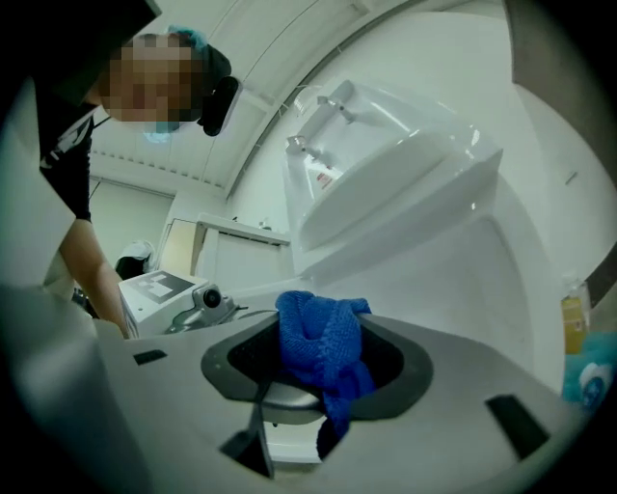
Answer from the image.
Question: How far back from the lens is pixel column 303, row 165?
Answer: Close to 0.341 m.

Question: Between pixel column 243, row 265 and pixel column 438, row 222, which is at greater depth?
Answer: Pixel column 243, row 265 is more distant.

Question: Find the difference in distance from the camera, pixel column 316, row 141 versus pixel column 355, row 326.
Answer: Close to 0.243 m.

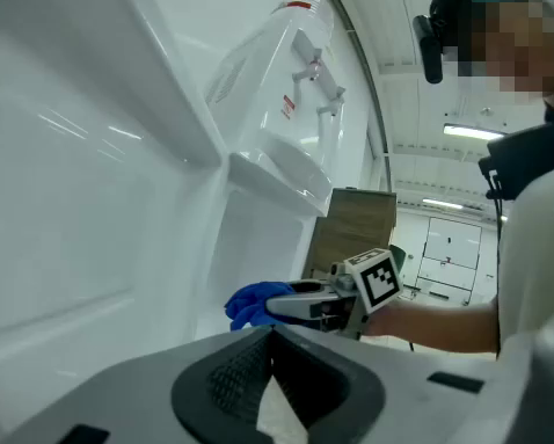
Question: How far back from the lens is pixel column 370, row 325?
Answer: Close to 0.223 m.

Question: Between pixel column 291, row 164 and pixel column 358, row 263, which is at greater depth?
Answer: Pixel column 291, row 164 is more distant.

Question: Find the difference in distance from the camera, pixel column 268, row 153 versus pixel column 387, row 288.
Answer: Close to 0.044 m.

